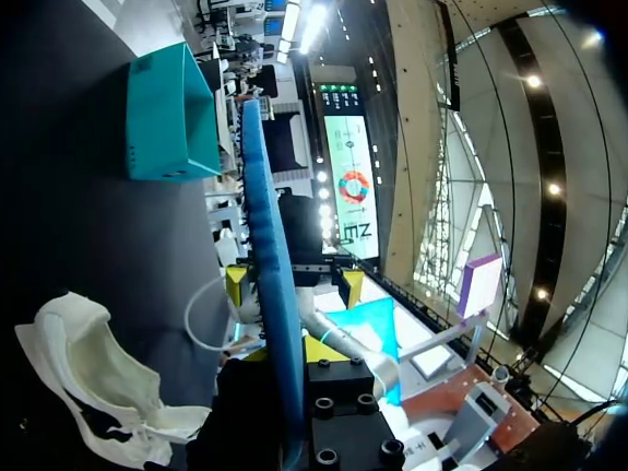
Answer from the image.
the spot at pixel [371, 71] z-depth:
18.7 feet
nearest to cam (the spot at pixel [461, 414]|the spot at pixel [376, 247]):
The spot at pixel [461, 414]
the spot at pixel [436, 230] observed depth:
18.3 feet
